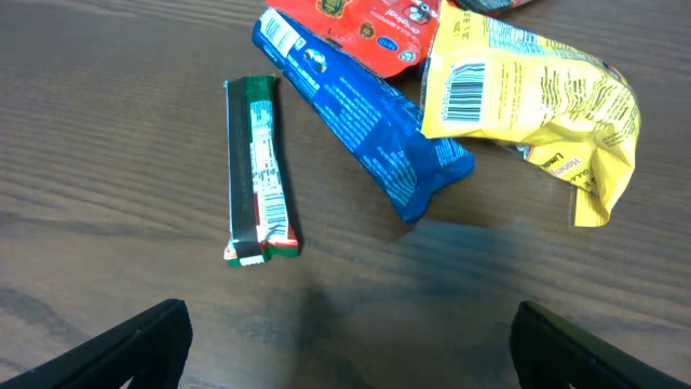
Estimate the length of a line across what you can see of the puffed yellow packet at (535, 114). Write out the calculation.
Real size ≈ 11.9 cm
Edges: (430, 58), (634, 167)
Size in pixels = √((634 - 430)² + (167 - 58)²) = 231 px
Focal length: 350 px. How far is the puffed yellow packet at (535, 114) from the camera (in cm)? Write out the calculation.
Distance = focal length × real size / size in pixels = 350 × 11.9 / 231 = 18.0 cm
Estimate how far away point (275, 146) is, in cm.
21.5
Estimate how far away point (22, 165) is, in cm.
22.5
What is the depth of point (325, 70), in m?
0.209
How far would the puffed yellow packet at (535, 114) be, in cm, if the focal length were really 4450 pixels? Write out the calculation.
Distance = focal length × real size / size in pixels = 4450 × 11.9 / 231 = 229.2 cm
